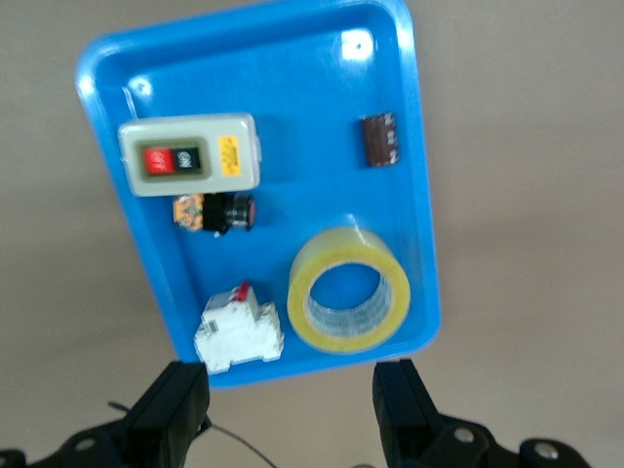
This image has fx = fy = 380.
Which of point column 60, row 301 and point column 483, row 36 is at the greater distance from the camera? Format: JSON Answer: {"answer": "point column 60, row 301"}
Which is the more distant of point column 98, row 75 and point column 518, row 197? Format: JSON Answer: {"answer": "point column 518, row 197"}
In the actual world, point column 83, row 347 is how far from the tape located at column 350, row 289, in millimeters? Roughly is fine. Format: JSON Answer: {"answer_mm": 291}
